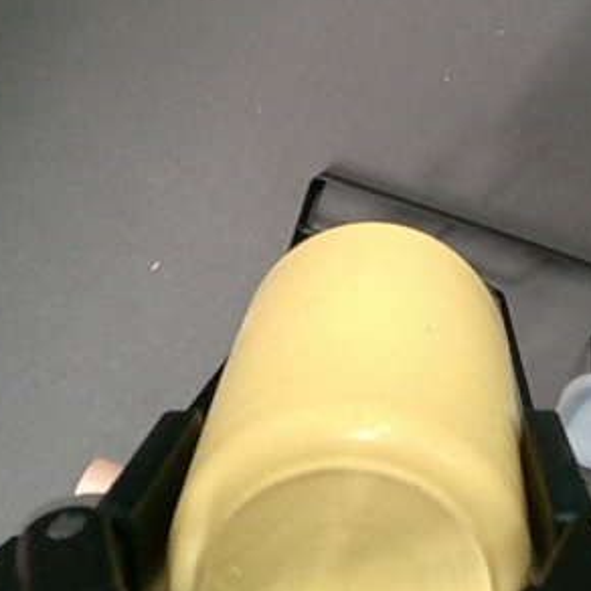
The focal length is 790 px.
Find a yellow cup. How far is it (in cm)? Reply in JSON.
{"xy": [347, 531], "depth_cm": 11.5}
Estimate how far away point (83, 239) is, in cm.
36.9
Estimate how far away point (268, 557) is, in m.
0.115
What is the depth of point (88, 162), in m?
0.364
